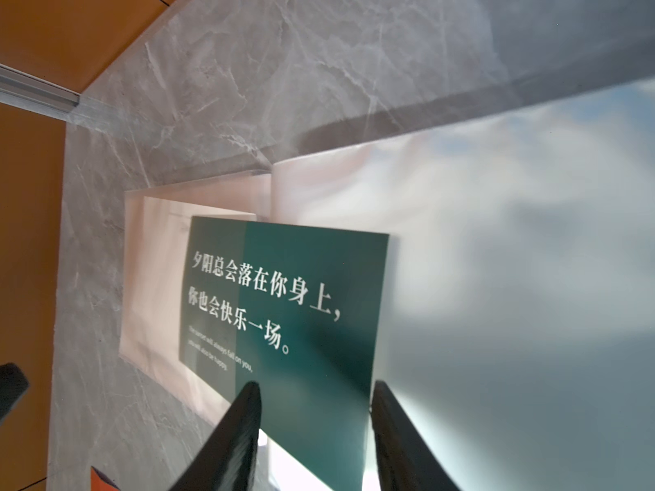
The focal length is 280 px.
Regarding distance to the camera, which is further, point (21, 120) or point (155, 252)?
point (21, 120)

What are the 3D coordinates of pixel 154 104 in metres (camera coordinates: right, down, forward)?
(-0.173, -0.131, 0.263)

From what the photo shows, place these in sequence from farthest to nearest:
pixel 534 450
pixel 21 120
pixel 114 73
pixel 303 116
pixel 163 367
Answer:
pixel 21 120 > pixel 114 73 > pixel 163 367 > pixel 303 116 > pixel 534 450

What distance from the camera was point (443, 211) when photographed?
97 millimetres

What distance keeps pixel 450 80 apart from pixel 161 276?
21.7cm

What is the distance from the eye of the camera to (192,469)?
6.1 centimetres

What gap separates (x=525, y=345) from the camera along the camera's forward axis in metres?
0.085

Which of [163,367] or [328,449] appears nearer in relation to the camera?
[328,449]

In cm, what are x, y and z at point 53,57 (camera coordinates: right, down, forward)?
(-40.1, -25.6, 37.6)

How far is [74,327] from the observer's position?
378 mm

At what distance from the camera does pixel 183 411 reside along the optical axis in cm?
21.6

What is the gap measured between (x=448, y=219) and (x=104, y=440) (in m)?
0.419

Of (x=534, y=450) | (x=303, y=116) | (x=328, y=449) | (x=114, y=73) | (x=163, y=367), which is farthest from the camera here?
(x=114, y=73)

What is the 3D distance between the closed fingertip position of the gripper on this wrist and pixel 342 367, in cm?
1.7

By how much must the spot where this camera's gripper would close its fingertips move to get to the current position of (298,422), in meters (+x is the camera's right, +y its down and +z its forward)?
(-0.009, 0.022, 0.022)

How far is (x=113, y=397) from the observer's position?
0.293m

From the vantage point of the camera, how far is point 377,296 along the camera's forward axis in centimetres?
10.4

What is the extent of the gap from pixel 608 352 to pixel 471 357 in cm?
3.2

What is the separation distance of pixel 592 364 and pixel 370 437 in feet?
0.229

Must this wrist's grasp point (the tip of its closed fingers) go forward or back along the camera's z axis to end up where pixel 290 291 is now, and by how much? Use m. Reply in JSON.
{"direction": "forward", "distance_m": 0.028}

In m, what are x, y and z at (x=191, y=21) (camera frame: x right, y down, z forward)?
(-0.119, -0.183, 0.231)

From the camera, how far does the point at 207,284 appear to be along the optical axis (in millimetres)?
166

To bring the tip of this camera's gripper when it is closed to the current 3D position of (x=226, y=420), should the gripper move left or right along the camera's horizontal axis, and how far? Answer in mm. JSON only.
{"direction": "left", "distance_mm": 24}

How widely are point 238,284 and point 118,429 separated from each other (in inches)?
10.74

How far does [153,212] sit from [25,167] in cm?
42.0

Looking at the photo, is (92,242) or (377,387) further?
(92,242)

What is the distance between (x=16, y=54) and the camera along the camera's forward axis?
367 millimetres
